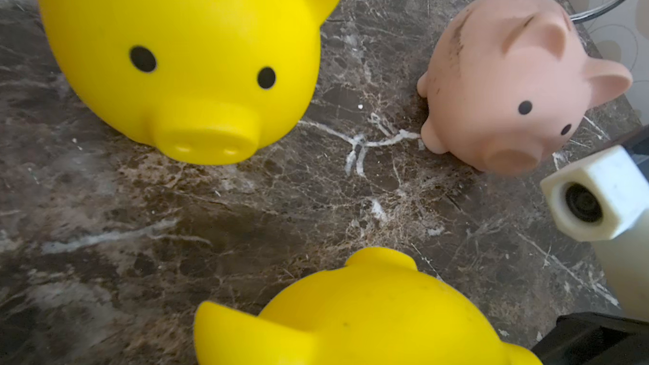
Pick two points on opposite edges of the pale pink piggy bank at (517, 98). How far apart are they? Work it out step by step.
True size ≈ 10.6 cm
Edge pixels: (447, 28), (563, 144)
Apparent size = √((563 - 447)² + (144 - 28)²) = 164 px
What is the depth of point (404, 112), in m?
0.26
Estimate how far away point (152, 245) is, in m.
0.15
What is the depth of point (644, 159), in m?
0.13
